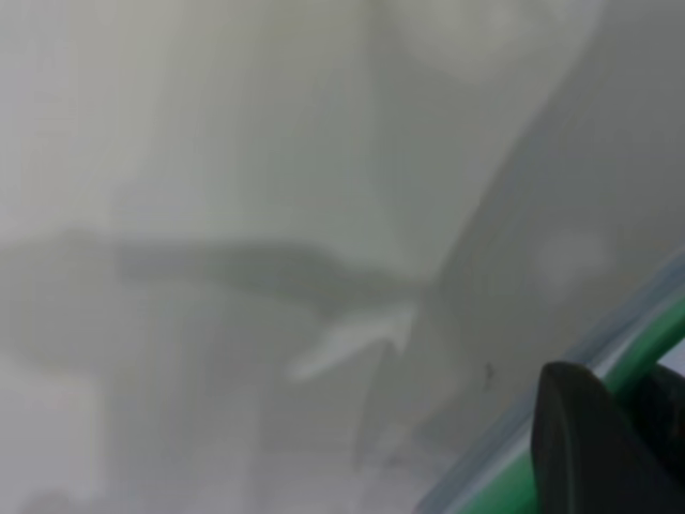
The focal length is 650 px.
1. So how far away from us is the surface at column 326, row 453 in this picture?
I'd estimate 18.6cm.
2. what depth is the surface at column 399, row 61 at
18.5cm from the camera.
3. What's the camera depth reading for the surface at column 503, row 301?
19.6cm.
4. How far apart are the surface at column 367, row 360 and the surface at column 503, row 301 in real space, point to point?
Best guess: 4.4cm.
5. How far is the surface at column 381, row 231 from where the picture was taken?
Roughly 18.5cm.
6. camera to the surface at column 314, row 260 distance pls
Somewhere near 18.2cm.
